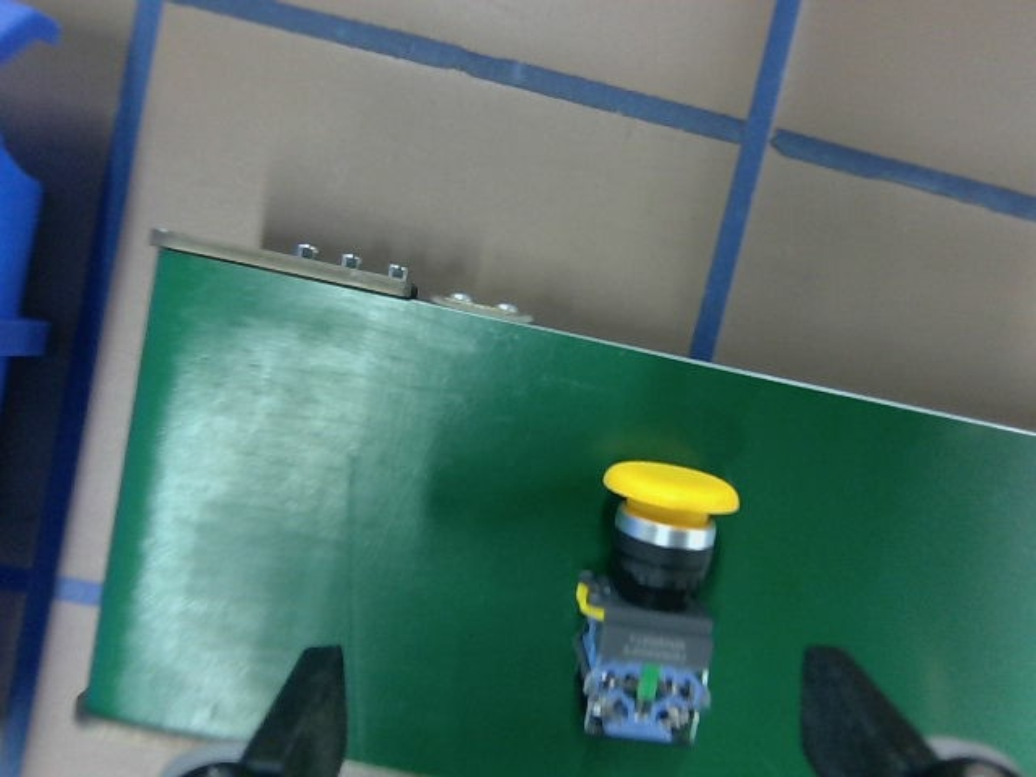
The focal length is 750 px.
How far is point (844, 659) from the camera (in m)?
0.136
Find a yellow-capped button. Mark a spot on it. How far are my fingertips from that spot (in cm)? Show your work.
Where the fingertips would meet: at (580, 660), depth ≈ 16.0 cm
Yellow-capped button: at (670, 494), depth ≈ 23.0 cm
Forward = object depth - fingertip depth = 23.0 - 16.0 = 7.0 cm
Right of the fingertips ≈ 3.3 cm
Down from the fingertips ≈ -2.6 cm
Total distance = √(forward² + right² + down²) = √(7.0² + 3.3² + (-2.6)²) = 8.2 cm
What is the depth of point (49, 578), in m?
0.302
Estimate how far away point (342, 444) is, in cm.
23.5
